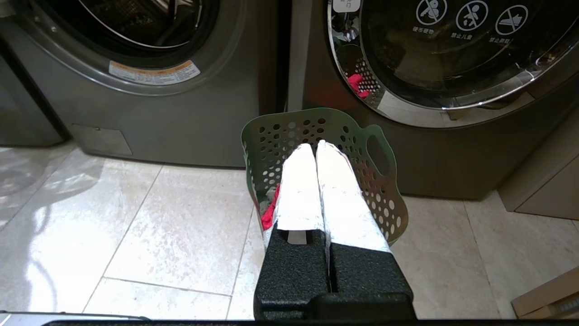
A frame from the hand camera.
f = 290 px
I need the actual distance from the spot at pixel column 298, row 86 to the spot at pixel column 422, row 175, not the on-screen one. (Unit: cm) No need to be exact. That's roughly 45 cm.
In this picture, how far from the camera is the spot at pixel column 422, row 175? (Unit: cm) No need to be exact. It's 85 cm away.
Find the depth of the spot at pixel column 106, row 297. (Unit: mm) Close to 689 mm.
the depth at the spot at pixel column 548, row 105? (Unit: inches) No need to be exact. It's roughly 26 in from the lens.
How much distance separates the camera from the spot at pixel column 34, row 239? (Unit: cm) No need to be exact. 78 cm, roughly.
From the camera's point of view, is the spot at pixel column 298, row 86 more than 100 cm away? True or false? False
